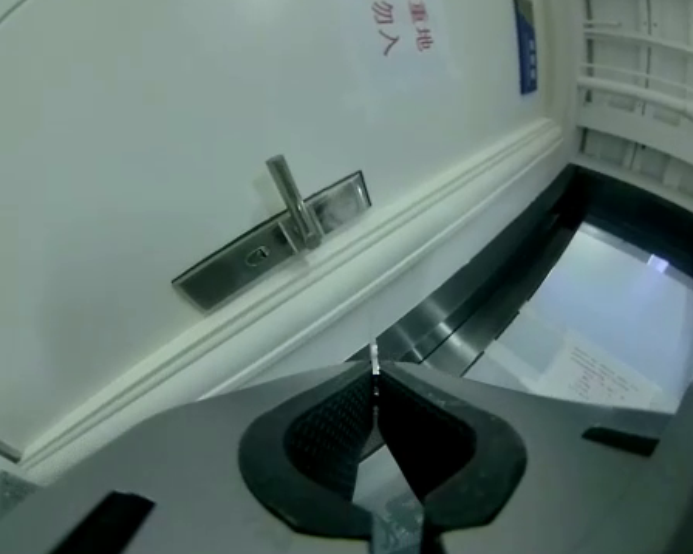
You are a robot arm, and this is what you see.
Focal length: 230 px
Estimate the distance between the camera and the small dark keyhole @ (259, 254). 0.336 meters
Is the gap between the camera and point (579, 260) smaller than 0.26 meters? Write 1 for yes and 0 for no. 0
Which is closer: point (242, 260), point (523, 327)? Point (242, 260)
Tell me how far into the scene point (186, 130) sits, measured from the camera. 0.213 meters
For this photo, is point (382, 53) or point (293, 45) closer to the camera? Point (293, 45)
Could you tell me how far apart the small dark keyhole @ (259, 254) and point (523, 327) really are? 0.723 meters
Estimate the camera's range to point (395, 62). 0.272 meters
